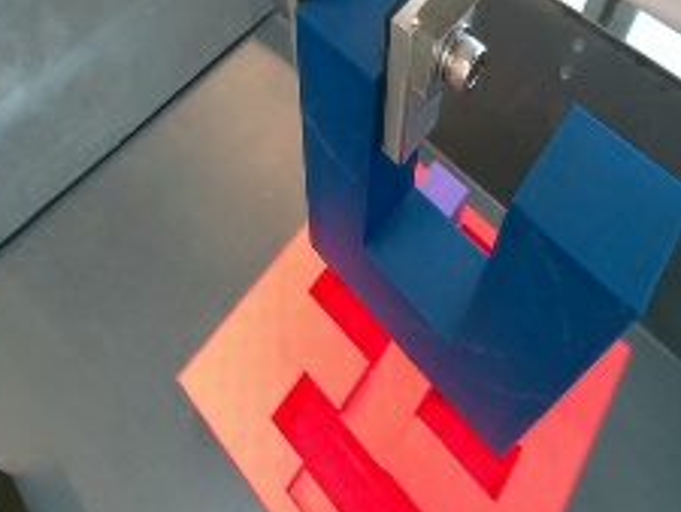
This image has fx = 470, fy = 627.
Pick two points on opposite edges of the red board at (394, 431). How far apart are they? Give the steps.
Physical span ≈ 25.6 cm
Edges: (196, 359), (571, 495)
Span in the image = √((571 − 196)² + (495 − 359)²) = 399 px
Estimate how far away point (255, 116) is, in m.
0.503
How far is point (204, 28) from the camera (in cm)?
52.9
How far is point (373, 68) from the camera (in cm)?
12.6
